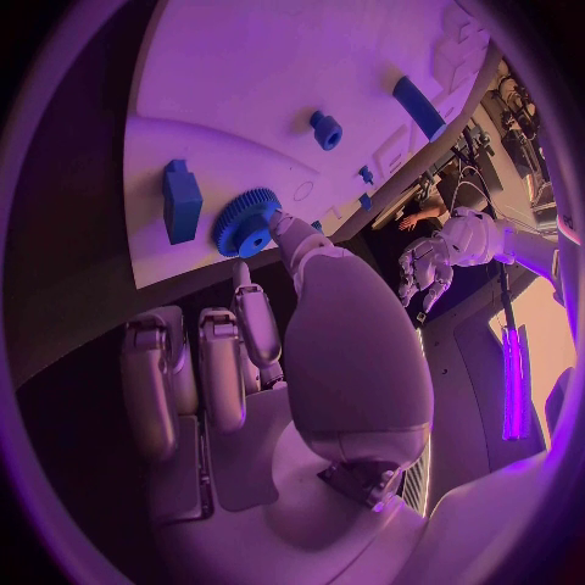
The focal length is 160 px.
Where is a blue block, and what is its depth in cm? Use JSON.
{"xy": [182, 199], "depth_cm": 5.5}
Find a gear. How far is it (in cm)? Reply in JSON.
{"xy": [249, 222], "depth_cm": 11.8}
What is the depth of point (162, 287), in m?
0.141
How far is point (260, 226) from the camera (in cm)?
12.1
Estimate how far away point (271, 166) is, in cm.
10.3
